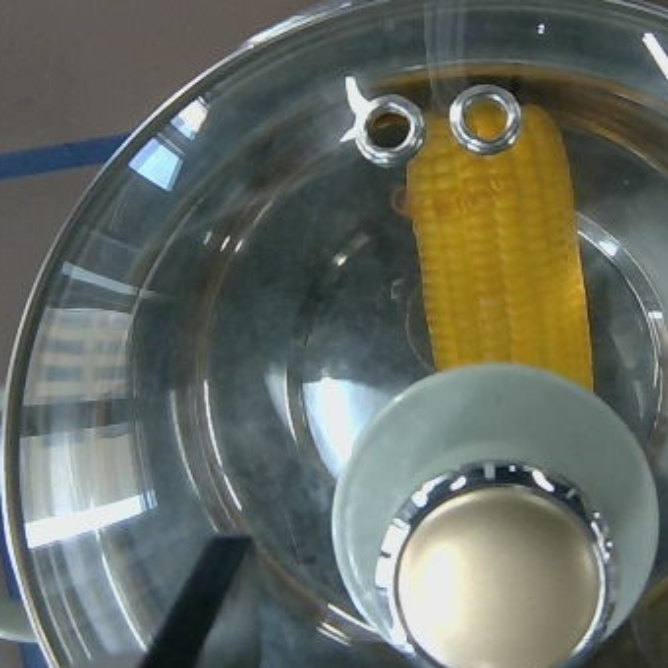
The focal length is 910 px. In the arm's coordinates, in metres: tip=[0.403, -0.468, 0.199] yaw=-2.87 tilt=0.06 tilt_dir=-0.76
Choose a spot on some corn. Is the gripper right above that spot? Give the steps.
Corn: at (492, 215)
Spot straight below the gripper: (513, 540)
Gap right in the picture: about -0.002 m
Gap up in the picture: about 0.057 m
Picture right, in the arm's axes = (cos(yaw), sin(yaw)) = (cos(-2.87), sin(-2.87)) = (-0.963, -0.268)
Picture up, in the arm's axes = (-sin(yaw), cos(yaw)) = (0.268, -0.963)
Move = gap right * picture right + gap up * picture up = -0.002 * (-0.963, -0.268) + 0.057 * (0.268, -0.963) = (0.017, -0.054) m
Goal = tip + move = (0.403, -0.468) + (0.017, -0.054) = (0.420, -0.522) m
Length of the move = sqrt(0.017^2 + (-0.054)^2) = 0.057 m
Lined up (within 0.02 m)? 0.057 >= 0.02, so no
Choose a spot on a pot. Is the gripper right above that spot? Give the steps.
Pot: at (266, 274)
Spot straight below the gripper: (513, 540)
Gap right in the picture: about -0.070 m
Gap up in the picture: about 0.039 m
Picture right, in the arm's axes = (cos(yaw), sin(yaw)) = (cos(-2.87), sin(-2.87)) = (-0.963, -0.268)
Picture up, in the arm's axes = (-sin(yaw), cos(yaw)) = (0.268, -0.963)
Move = gap right * picture right + gap up * picture up = -0.070 * (-0.963, -0.268) + 0.039 * (0.268, -0.963) = (0.078, -0.019) m
Goal = tip + move = (0.403, -0.468) + (0.078, -0.019) = (0.481, -0.487) m
Length of the move = sqrt(0.078^2 + (-0.019)^2) = 0.080 m
Lined up (within 0.02 m)? 0.080 >= 0.02, so no
